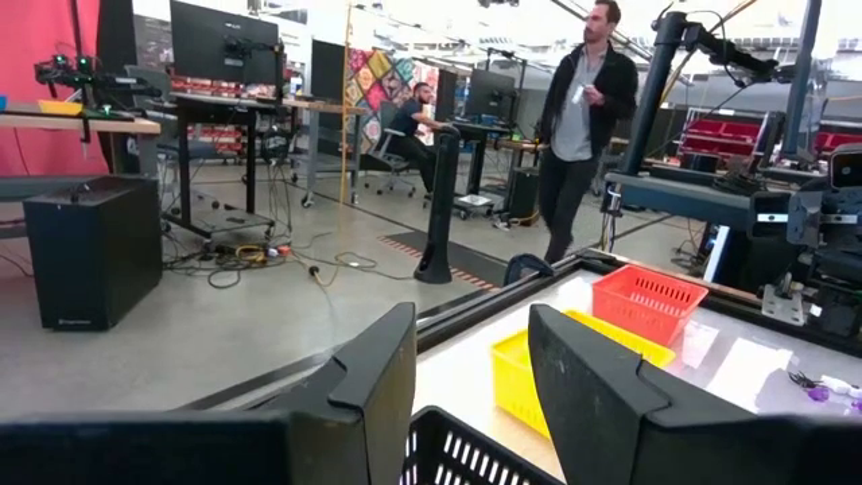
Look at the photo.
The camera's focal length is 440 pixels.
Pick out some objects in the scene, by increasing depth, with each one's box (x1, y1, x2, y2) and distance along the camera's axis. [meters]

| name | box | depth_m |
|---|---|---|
| black plastic basket | [400, 407, 563, 485] | 0.278 |
| yellow plastic basket | [492, 310, 676, 438] | 0.359 |
| purple object | [807, 387, 830, 403] | 0.467 |
| red plastic basket | [593, 265, 708, 346] | 0.630 |
| black pillar stand | [621, 12, 687, 175] | 1.030 |
| black computer tower | [23, 176, 162, 330] | 1.774 |
| yellow bowl | [38, 100, 82, 116] | 1.995 |
| black monitor | [171, 0, 279, 85] | 2.790 |
| black pillar stand | [413, 127, 461, 284] | 2.908 |
| black office chair | [125, 66, 226, 209] | 3.062 |
| black monitor | [465, 70, 517, 121] | 4.472 |
| black computer tower | [509, 167, 539, 226] | 4.645 |
| black office chair | [368, 101, 416, 198] | 5.019 |

